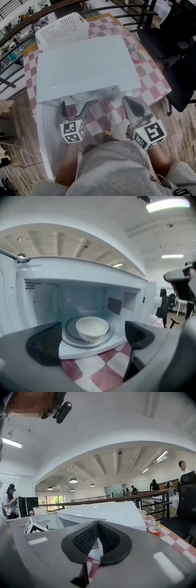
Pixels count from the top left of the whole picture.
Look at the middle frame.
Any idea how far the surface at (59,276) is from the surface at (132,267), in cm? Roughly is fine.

Around 535 centimeters.

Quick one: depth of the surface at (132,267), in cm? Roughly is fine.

It's roughly 411 centimeters from the lens.

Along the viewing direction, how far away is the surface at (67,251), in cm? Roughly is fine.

Its depth is about 330 centimeters.

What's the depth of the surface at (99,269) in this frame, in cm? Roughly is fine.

I'd say 10 centimeters.

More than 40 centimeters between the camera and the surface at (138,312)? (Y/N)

N

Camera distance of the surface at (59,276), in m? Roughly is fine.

It's 0.08 meters away.

